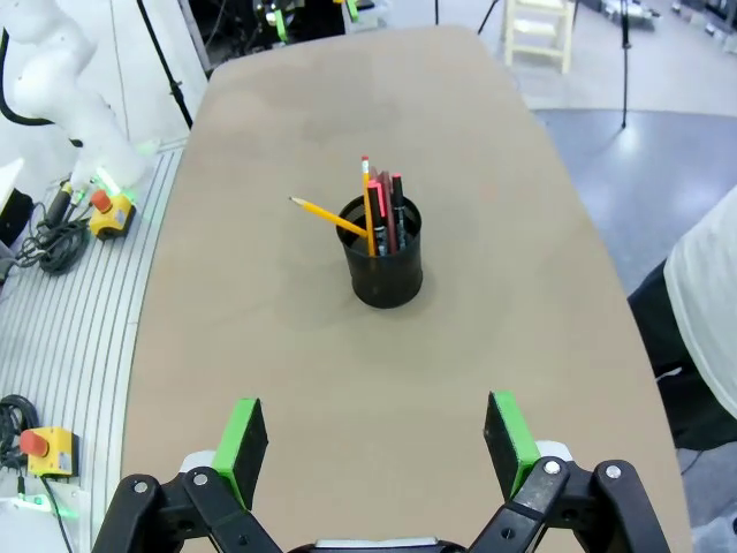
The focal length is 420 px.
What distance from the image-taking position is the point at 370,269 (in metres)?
0.400

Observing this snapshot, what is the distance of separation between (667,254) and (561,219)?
1.489 meters

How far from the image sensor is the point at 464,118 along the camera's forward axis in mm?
624

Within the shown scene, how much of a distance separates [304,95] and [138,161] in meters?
0.435

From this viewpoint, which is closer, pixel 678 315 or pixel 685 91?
pixel 678 315

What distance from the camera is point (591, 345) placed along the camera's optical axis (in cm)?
40.5

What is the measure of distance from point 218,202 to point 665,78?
3239 millimetres

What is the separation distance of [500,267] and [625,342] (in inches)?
6.72

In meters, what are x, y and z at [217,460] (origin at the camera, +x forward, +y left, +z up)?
(0.103, 0.042, -0.048)

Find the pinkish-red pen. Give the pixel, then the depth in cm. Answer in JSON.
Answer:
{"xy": [377, 212], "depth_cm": 40.8}

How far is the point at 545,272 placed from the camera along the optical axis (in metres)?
0.459

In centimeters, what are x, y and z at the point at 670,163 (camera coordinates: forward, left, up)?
(181.5, -166.5, 68.0)

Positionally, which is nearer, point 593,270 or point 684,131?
point 593,270

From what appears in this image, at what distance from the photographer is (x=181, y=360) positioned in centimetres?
45.3

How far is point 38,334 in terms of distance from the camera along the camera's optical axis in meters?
0.667

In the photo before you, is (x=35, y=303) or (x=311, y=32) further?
(x=311, y=32)

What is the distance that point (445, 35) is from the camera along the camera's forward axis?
79.9 cm

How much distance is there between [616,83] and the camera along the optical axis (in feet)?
7.359
